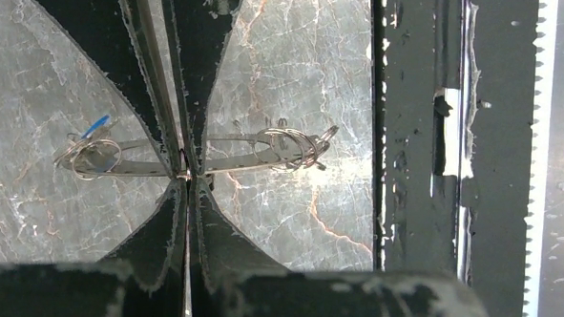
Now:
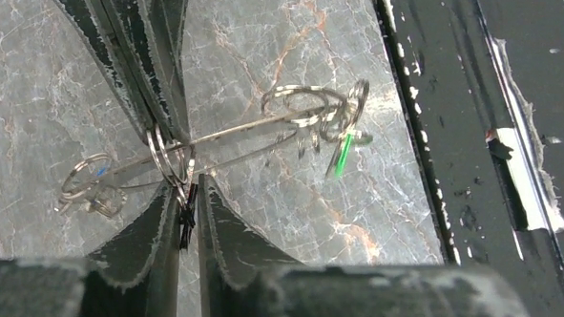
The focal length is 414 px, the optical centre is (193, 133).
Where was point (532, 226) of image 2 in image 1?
[446, 172]
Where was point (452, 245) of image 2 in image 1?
[383, 182]
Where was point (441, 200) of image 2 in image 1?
[383, 145]
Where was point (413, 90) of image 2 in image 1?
[386, 42]
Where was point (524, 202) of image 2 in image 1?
[447, 153]
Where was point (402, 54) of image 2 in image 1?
[384, 4]
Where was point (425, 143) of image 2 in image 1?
[383, 93]
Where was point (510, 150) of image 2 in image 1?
[450, 108]
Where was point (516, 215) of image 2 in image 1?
[438, 162]
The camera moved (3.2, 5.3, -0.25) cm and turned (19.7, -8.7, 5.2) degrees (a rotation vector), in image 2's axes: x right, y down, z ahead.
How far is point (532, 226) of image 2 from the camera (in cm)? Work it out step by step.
Same point in image 1: (446, 172)
Lens distortion: small
Without the rotation = (446, 172) rotated by (-19.7, 8.7, -5.2) degrees = (584, 309)
Shift in y = 309 − 226 = 83 px
Pixels from centre = 309 − 133 = 176 px
Depth = (focal length × move down − pixels from centre × move ahead) / shift = (414 × 5.3 − 176 × (-0.25)) / 83 = (2194.2 − (-44)) / 83 = 2238.2 / 83 = 27.0 cm
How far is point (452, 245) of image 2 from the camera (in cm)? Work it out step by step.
Same point in image 1: (383, 182)
Lens distortion: small
Without the rotation = (383, 182) rotated by (-19.7, 8.7, -5.2) degrees = (504, 326)
Shift in y = 326 − 245 = 81 px
Pixels from centre = 326 − 133 = 193 px
Depth = (focal length × move down − pixels from centre × move ahead) / shift = (414 × 5.3 − 193 × (-0.25)) / 81 = (2194.2 − (-48.25)) / 81 = 2242.45 / 81 = 27.7 cm
